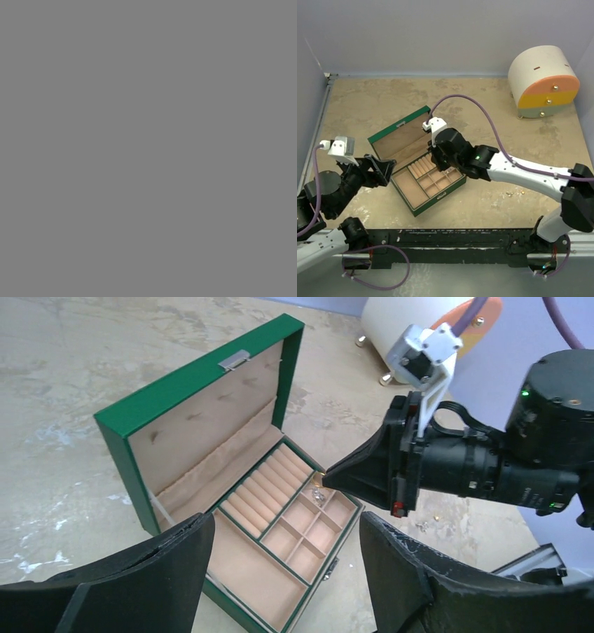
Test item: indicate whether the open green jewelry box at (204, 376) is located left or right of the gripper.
Left.
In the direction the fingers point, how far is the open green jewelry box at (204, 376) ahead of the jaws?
13.2 centimeters.
